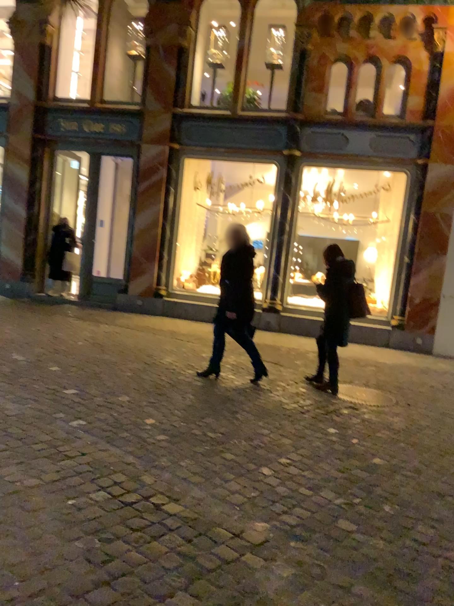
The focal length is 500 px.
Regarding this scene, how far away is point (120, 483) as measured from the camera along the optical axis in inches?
105

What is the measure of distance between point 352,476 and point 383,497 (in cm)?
26

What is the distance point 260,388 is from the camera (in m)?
4.74

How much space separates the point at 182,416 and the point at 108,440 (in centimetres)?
73

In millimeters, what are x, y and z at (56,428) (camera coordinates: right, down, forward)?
(-1120, 873, 3322)

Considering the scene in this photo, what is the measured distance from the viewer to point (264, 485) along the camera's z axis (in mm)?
2836

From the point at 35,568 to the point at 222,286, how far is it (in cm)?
318

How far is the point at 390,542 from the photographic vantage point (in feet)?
7.85

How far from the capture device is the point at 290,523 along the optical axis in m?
2.47

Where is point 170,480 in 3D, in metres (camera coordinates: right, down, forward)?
(-0.31, 1.02, 2.78)

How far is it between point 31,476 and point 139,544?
0.83 metres

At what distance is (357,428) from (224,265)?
1.91m

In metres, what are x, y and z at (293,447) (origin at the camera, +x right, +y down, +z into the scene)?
(0.46, 1.02, 3.41)

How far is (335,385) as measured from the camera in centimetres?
497

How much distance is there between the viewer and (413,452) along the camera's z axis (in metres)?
3.54

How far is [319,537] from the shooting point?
238 centimetres

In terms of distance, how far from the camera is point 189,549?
7.09ft
